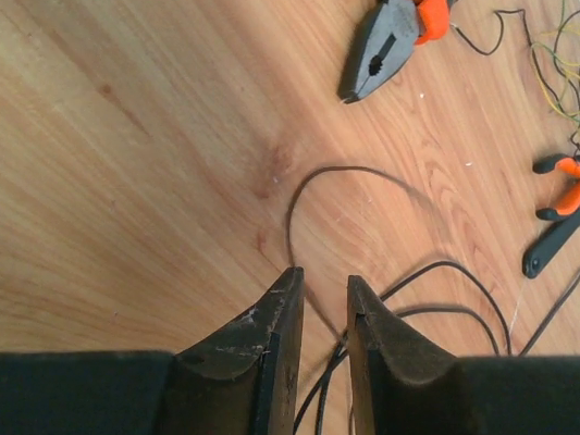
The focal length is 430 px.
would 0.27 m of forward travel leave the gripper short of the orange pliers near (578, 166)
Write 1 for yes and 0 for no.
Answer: 0
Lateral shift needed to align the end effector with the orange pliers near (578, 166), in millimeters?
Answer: Right 225 mm
